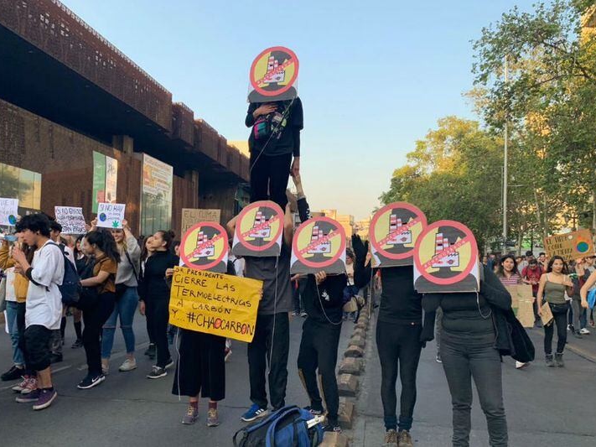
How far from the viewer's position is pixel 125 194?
22.6 metres

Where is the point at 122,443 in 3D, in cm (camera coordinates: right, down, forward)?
(-148, 186, 410)

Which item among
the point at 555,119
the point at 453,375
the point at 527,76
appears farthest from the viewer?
the point at 555,119

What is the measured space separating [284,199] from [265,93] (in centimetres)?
110

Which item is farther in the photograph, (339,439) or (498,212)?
(498,212)

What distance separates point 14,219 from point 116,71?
13.1 metres

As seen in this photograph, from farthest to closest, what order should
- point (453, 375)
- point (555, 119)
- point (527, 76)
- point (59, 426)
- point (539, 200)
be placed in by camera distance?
point (539, 200)
point (555, 119)
point (527, 76)
point (59, 426)
point (453, 375)

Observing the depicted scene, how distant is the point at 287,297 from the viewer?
4.53 m

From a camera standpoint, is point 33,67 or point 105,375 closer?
point 105,375

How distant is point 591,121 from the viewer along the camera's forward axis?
15.3m

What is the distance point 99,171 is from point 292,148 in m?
17.3

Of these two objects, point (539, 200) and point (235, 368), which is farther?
point (539, 200)

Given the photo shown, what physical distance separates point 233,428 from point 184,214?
674 cm

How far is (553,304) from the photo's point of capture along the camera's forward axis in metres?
7.81

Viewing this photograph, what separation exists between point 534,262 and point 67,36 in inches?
601

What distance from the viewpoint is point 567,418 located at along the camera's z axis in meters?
5.03

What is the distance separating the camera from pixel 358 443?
14.0 feet

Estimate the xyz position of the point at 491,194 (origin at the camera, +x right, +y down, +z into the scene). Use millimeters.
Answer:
(15923, -2342, 39772)

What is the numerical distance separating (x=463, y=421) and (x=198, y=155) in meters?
26.9

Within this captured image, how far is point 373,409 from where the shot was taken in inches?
205

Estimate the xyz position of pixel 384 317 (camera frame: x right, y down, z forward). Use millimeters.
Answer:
(732, 796, 4104)

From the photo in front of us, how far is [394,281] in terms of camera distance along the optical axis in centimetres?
412

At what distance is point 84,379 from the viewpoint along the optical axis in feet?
18.6
